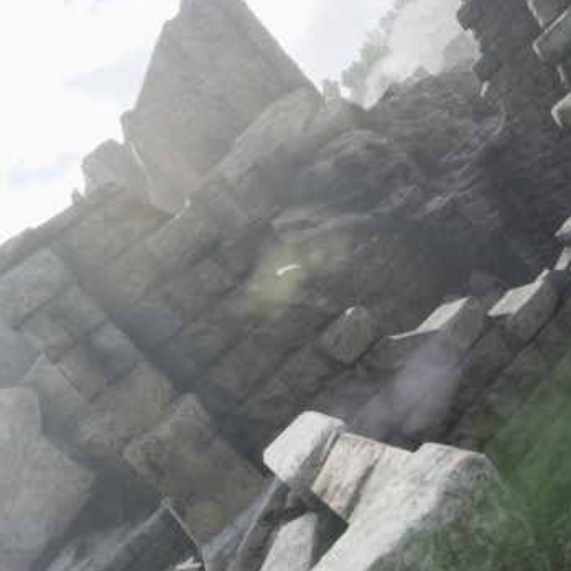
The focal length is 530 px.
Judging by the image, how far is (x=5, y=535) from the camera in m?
18.2

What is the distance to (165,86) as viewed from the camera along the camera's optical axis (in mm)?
30441

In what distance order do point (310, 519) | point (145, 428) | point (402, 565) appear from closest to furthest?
point (402, 565) → point (310, 519) → point (145, 428)

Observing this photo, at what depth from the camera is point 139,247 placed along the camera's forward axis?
5485mm

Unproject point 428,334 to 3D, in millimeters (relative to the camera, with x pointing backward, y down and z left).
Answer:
(-6032, 592, -1701)

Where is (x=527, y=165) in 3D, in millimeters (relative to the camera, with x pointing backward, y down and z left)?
(-11577, -2689, -5483)

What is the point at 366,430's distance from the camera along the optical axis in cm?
567

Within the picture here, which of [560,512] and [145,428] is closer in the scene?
[145,428]

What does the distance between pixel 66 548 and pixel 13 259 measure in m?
15.8

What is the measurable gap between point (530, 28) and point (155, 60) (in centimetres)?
2510

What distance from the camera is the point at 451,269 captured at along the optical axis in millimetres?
17067

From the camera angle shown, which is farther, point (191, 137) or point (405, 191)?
point (191, 137)

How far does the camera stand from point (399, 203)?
1698 cm

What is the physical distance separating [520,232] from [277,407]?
374 inches

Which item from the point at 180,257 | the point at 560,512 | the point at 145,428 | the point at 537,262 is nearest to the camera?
the point at 145,428

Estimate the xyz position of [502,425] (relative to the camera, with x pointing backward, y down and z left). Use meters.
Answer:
(-6.05, 1.71, -2.65)

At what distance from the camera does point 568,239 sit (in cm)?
740

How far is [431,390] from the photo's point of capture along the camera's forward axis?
5919 mm

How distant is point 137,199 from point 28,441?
1710 cm

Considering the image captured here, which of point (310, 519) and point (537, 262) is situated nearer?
point (310, 519)

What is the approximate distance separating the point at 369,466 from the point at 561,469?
6.09 m

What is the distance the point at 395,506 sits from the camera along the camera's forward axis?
975 mm

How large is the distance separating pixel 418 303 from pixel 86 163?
106 ft
